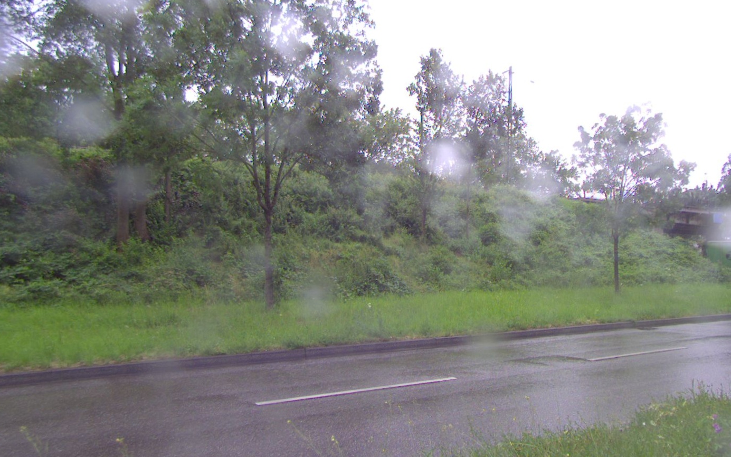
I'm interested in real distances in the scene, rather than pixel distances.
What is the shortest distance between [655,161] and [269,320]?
14.8 metres

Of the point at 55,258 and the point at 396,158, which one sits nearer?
the point at 55,258

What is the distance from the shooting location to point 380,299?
15484 mm

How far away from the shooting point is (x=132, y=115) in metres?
10.8

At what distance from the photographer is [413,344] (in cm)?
1094

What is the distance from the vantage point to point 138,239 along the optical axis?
17616 millimetres

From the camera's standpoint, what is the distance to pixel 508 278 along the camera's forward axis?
21.0 meters

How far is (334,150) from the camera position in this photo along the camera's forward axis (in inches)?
465

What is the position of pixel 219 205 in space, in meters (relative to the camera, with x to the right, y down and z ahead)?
(-5.59, -0.85, 20.15)

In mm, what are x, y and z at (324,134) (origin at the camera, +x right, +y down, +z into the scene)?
(-959, -2125, 12394)

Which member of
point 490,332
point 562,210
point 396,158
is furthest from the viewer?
point 396,158

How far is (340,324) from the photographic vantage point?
1103 centimetres

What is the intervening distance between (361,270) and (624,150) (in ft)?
35.0

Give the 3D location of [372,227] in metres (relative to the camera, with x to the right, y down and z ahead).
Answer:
(0.33, -0.02, 22.80)

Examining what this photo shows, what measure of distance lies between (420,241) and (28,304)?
15.4 meters

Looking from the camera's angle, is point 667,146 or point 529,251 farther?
point 529,251

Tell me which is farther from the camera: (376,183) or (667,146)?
(376,183)

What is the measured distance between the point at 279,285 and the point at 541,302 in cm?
767

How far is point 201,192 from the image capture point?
1116 centimetres

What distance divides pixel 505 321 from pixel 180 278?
9.74 meters

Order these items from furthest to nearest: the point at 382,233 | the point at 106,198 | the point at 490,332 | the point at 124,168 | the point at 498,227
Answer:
the point at 498,227
the point at 382,233
the point at 106,198
the point at 124,168
the point at 490,332

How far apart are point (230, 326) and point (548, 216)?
25492 millimetres

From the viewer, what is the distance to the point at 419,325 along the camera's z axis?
1145cm
